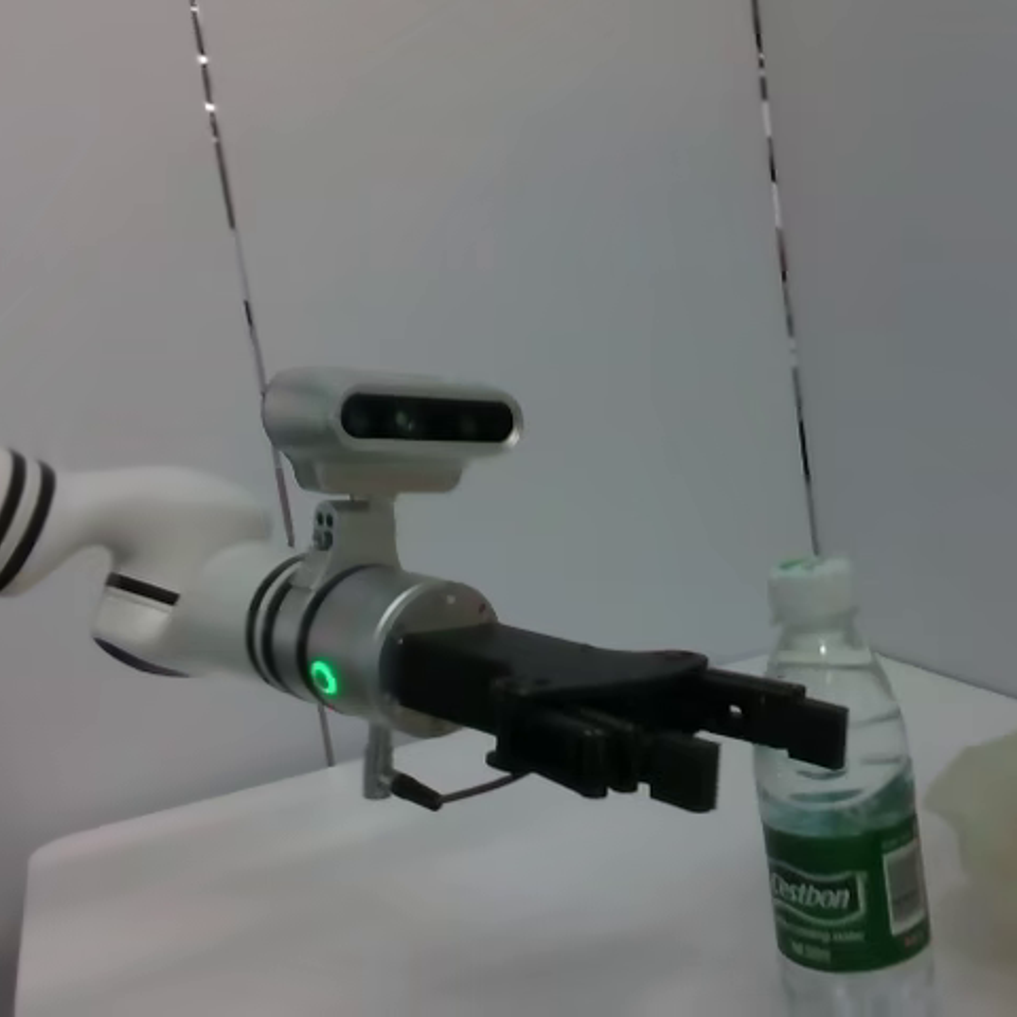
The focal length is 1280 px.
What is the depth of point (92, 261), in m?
0.84
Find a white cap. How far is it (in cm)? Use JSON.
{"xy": [808, 587], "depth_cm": 47.1}
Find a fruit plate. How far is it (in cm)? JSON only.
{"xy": [1011, 795], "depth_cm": 59.3}
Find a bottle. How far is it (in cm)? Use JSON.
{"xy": [842, 827], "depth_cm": 47.2}
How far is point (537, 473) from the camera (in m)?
0.97
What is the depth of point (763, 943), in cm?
57.3
